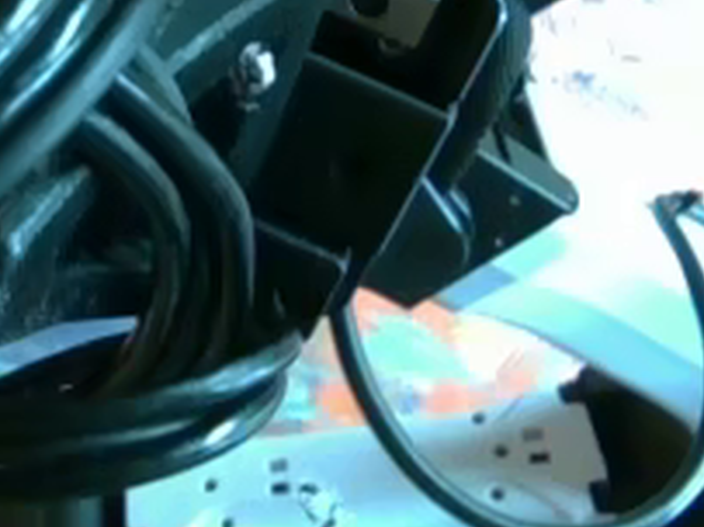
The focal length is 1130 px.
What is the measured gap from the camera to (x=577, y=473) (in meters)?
0.489

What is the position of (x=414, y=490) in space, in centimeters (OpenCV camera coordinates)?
(2.2, 9.2, 48.6)

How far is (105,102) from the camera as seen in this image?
0.110 m

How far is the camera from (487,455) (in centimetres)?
49.2

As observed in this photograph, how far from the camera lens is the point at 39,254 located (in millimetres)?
121

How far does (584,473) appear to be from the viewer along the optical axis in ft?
1.604

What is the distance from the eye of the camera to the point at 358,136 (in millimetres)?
191

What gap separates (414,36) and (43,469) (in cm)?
9.4

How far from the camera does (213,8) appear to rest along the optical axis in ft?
0.465

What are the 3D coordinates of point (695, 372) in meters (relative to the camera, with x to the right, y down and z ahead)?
(0.110, 0.036, 0.418)

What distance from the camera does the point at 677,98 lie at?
101.6 centimetres

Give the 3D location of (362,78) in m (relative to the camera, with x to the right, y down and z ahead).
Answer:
(0.001, -0.030, 0.188)

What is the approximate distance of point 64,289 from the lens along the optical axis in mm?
135

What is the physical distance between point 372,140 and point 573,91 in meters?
0.842
